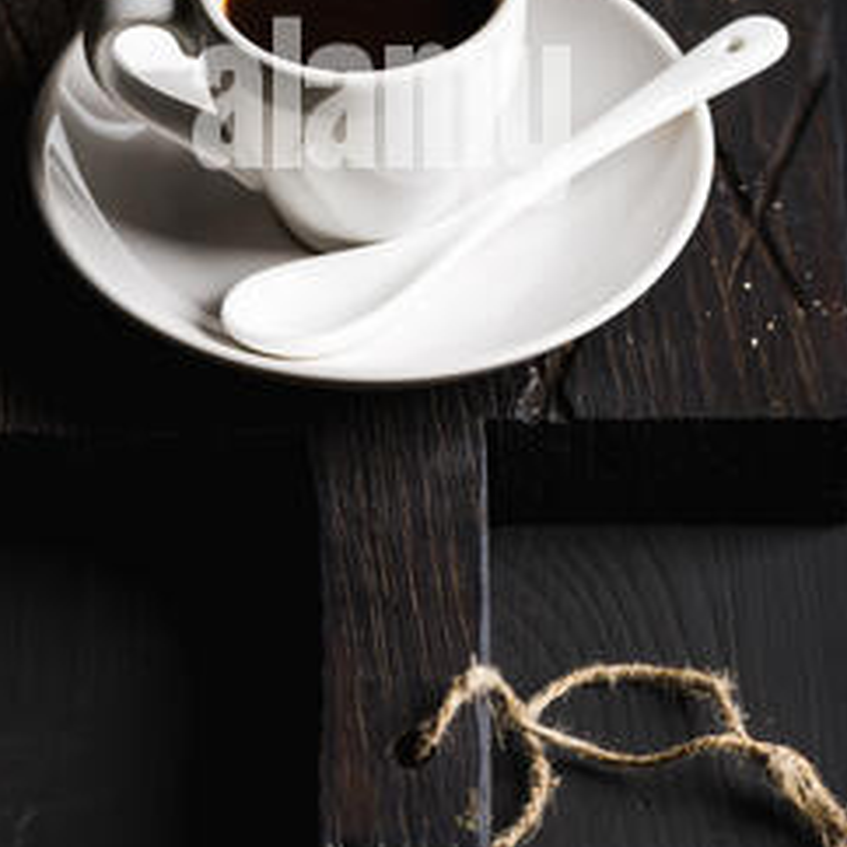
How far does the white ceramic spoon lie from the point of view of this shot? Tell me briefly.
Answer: Roughly 68.1 centimetres.
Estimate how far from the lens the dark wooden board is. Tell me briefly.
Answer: About 68.4 centimetres.
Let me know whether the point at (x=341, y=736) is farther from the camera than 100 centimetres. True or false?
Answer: False.
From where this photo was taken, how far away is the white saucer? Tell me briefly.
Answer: Maybe 68.0 centimetres.
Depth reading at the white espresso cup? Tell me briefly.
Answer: Estimated at 66.0 centimetres.
